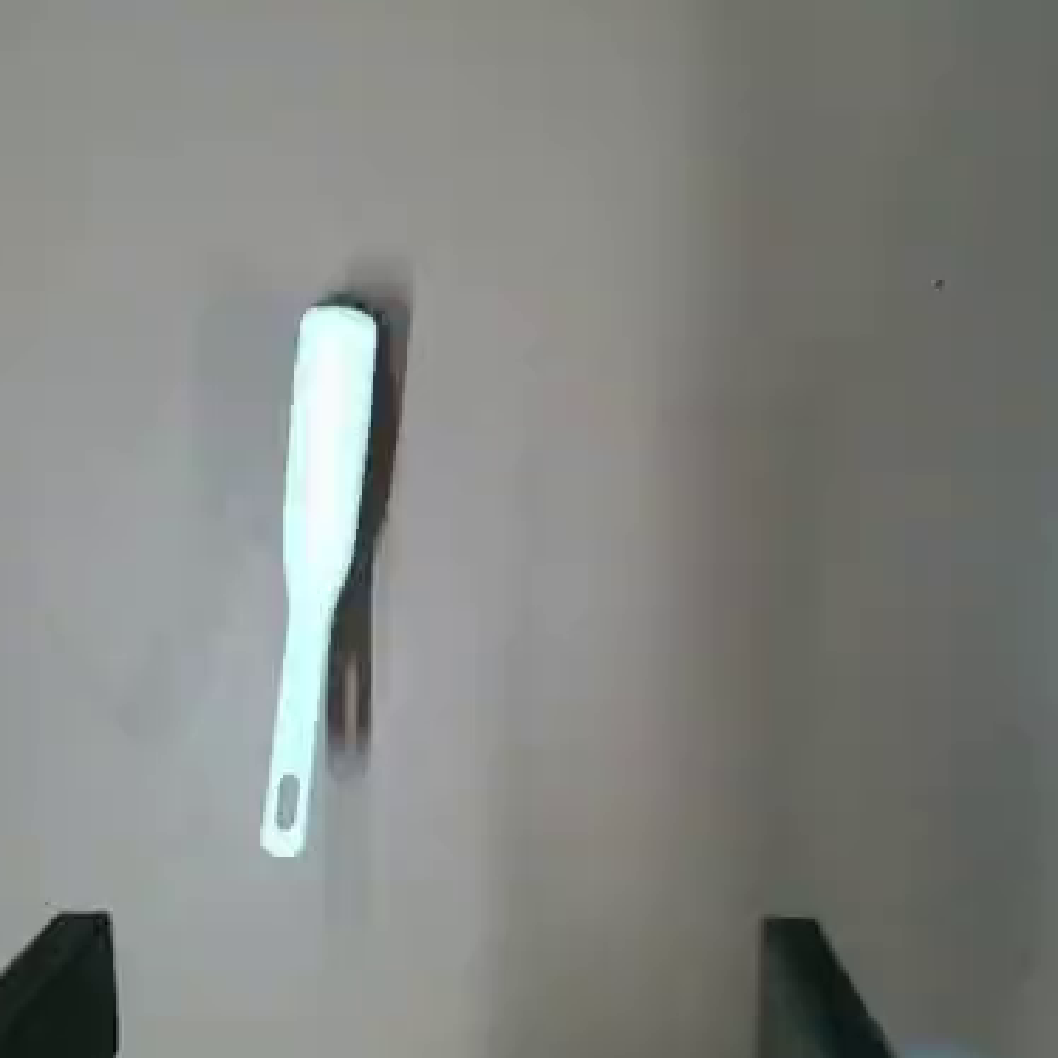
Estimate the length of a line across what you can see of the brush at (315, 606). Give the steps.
Physical size ≈ 27.8 cm
Endpoints: (295, 857), (340, 304)
Apparent size = √((340 − 295)² + (857 − 304)²) = 555 px
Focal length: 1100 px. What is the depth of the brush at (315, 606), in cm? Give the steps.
Distance from the camera = focal length × physical size ÷ apparent size = 1100 × 27.8 ÷ 555 = 55.1 cm
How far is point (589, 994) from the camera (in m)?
0.65
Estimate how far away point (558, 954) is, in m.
0.65
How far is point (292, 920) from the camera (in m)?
0.65
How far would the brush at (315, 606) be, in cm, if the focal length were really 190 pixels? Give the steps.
Distance from the camera = focal length × physical size ÷ apparent size = 190 × 27.8 ÷ 555 = 9.5 cm
